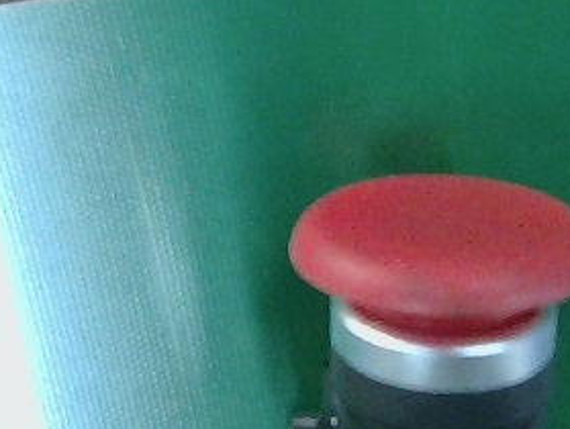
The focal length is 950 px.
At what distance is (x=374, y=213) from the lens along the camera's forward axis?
0.132m

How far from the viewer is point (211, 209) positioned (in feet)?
0.493

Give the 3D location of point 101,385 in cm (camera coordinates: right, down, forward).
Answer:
(-3.0, 2.8, 16.0)

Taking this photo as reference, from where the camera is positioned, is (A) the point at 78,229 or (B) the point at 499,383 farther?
(A) the point at 78,229

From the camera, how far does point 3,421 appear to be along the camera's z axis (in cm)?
16.3

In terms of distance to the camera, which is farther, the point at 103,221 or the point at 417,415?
the point at 103,221

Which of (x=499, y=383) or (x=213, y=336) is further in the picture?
(x=213, y=336)

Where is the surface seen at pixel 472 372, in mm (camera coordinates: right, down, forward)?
(24, 21, 123)

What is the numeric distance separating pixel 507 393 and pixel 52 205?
0.075m

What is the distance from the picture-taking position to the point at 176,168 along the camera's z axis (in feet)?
0.488

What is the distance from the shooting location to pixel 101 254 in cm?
15.4

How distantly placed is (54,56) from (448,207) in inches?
2.47

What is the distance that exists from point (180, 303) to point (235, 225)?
16mm

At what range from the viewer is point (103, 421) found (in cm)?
16.2

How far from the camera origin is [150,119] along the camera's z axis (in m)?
0.146

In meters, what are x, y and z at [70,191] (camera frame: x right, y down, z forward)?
(-0.033, -0.004, 0.151)

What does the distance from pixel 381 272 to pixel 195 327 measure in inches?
1.76

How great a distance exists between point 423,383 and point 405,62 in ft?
0.158

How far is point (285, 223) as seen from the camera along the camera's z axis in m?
0.150

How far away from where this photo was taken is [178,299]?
155 millimetres

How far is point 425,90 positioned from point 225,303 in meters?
0.047
